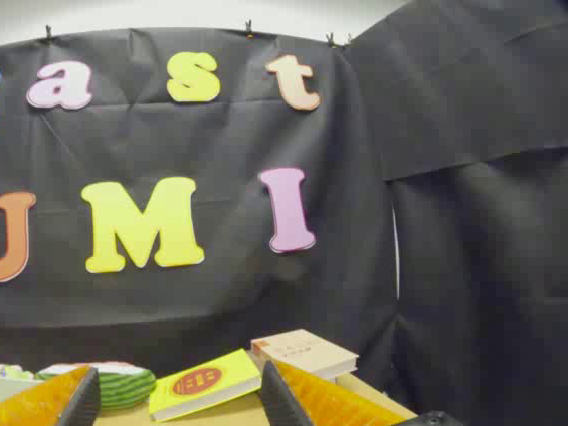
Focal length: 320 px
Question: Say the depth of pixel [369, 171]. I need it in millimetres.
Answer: 1179 mm

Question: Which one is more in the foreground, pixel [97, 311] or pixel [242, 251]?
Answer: pixel [97, 311]

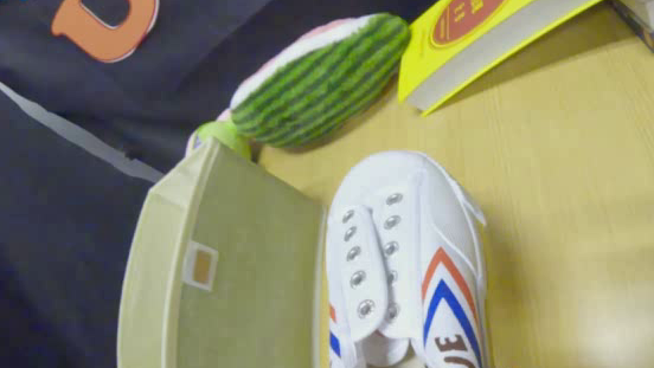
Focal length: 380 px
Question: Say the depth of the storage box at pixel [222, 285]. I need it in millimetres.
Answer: 333 mm

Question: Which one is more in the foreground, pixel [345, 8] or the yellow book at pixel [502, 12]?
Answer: the yellow book at pixel [502, 12]

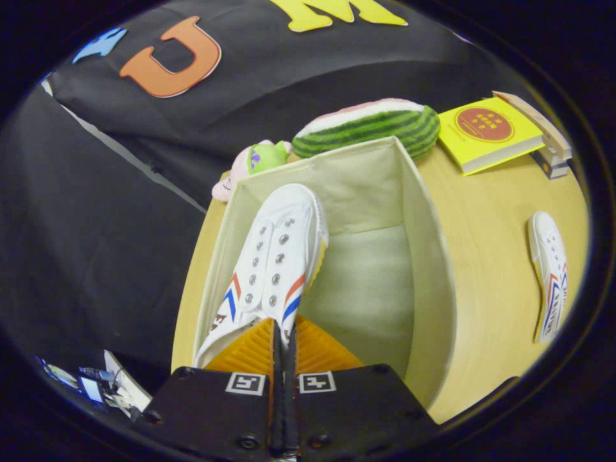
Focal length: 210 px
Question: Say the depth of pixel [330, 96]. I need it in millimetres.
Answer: 441 mm

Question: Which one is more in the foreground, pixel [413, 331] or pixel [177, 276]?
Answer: pixel [413, 331]

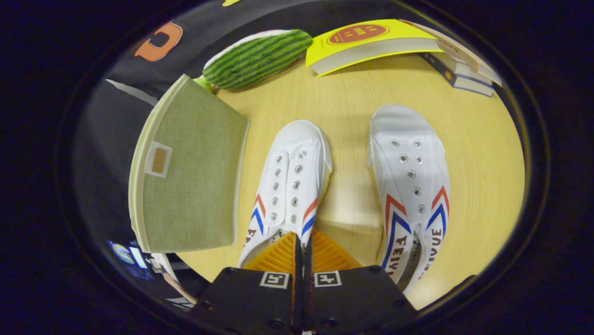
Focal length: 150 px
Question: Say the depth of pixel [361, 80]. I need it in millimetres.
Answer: 211 mm

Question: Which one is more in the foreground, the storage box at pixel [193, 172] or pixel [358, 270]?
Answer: pixel [358, 270]

